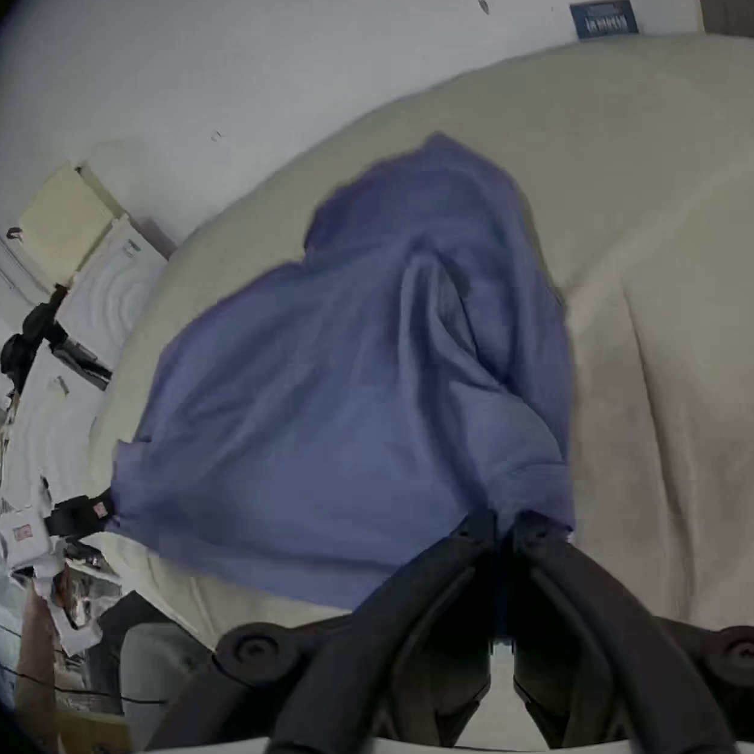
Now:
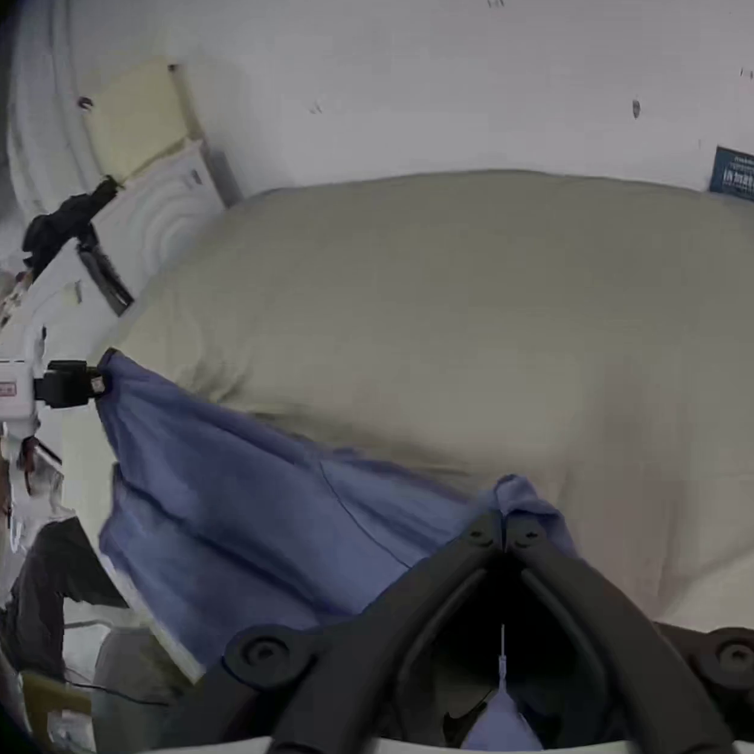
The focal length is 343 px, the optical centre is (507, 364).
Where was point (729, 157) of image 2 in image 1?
[585, 10]
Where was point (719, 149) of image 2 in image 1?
[572, 7]
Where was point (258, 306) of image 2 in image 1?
[210, 277]
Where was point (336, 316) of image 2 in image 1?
[271, 235]
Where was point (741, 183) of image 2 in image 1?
[606, 27]
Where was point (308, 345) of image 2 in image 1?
[253, 263]
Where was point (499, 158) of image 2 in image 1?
[385, 98]
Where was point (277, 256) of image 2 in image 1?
[218, 247]
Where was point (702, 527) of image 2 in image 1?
[633, 178]
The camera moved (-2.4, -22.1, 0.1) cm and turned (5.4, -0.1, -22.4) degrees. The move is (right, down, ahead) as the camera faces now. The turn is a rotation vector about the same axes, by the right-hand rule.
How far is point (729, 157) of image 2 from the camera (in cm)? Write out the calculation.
Same point in image 1: (585, 10)
Lens distortion: too large to triangulate
Estimated depth ≈ 67.0 cm
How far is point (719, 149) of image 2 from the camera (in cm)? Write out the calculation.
Same point in image 1: (572, 7)
Lens distortion: too large to triangulate
Estimated depth ≈ 66.5 cm
